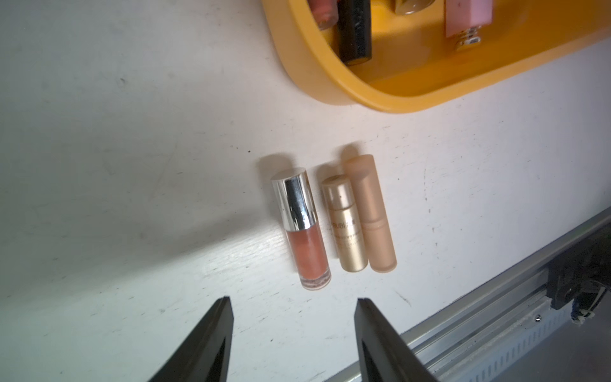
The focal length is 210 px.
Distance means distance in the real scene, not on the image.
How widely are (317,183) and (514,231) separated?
247mm

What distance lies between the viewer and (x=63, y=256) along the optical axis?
0.113 meters

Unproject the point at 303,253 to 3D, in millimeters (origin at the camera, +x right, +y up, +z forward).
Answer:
(1, -39, 137)

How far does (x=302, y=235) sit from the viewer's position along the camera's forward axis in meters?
0.134

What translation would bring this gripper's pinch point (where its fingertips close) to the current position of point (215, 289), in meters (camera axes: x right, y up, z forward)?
(-0.057, -0.012, 0.046)

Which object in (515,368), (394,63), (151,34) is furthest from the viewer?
(515,368)

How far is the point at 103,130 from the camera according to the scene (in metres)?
0.108

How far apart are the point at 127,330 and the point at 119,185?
0.274 ft

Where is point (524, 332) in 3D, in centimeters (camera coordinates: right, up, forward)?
(28.9, -17.4, 27.6)

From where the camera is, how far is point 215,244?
0.448ft

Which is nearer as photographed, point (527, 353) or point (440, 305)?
point (440, 305)

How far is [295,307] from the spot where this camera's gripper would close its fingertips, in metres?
0.078

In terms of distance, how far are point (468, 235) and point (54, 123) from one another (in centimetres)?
31.5

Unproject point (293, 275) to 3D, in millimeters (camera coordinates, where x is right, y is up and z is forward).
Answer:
(-6, -60, 159)

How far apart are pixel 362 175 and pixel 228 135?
0.088 m

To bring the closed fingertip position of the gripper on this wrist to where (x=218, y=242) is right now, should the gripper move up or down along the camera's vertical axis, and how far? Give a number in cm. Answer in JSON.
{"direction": "up", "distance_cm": 1.8}

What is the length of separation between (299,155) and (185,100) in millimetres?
72

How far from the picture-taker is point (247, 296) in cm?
15.0

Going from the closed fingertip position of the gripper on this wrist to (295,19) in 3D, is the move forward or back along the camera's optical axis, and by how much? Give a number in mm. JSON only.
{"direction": "back", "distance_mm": 29}

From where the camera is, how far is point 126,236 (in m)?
0.120

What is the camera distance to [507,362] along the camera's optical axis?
10.92 inches

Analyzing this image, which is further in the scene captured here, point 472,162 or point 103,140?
point 472,162

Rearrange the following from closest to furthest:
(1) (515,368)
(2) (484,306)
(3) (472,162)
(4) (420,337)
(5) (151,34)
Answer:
1. (5) (151,34)
2. (3) (472,162)
3. (4) (420,337)
4. (2) (484,306)
5. (1) (515,368)

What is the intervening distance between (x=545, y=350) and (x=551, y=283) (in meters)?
0.106

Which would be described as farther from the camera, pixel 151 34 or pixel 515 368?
pixel 515 368

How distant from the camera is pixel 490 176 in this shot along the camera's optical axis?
0.208 m

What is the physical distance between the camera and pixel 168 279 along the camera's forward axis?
131 millimetres
